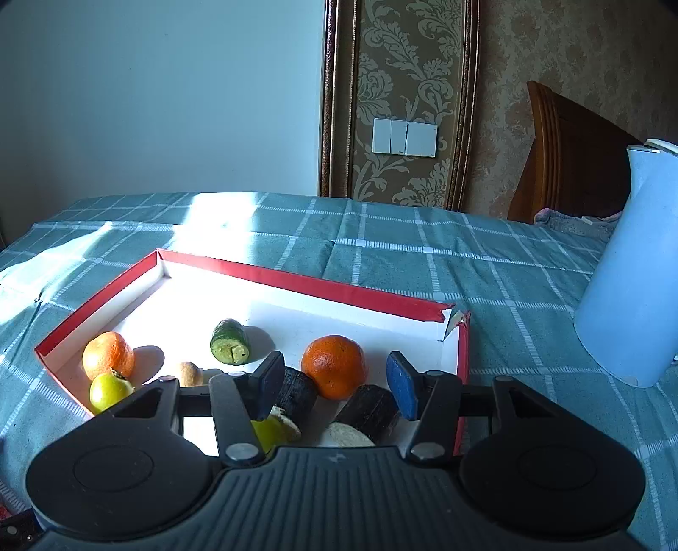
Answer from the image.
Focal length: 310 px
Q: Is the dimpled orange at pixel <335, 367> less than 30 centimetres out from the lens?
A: yep
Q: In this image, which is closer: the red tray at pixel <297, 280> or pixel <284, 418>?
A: pixel <284, 418>
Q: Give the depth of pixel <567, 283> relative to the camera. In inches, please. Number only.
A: 14
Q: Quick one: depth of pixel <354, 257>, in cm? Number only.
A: 38
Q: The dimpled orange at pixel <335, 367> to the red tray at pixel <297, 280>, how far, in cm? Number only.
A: 11
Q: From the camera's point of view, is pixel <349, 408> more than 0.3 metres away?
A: nope
